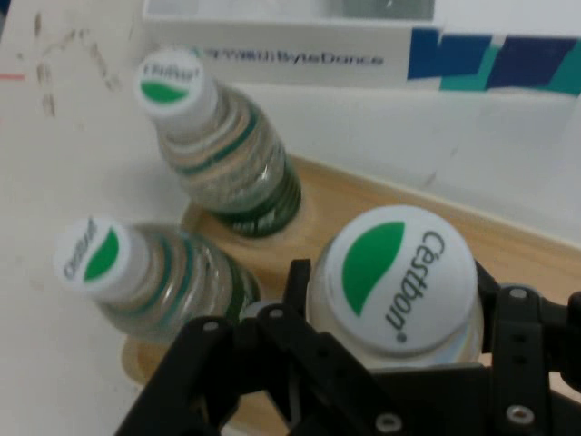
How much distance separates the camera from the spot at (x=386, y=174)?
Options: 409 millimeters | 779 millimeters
409 millimeters

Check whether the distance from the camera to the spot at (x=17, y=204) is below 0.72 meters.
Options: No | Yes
Yes

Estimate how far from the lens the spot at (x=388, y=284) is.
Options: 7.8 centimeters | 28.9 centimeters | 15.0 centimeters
15.0 centimeters

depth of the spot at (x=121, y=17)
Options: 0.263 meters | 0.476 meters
0.476 meters

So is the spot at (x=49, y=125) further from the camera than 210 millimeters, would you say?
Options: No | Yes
Yes

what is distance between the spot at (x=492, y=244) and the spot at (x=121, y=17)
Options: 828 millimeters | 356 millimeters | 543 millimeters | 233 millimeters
356 millimeters

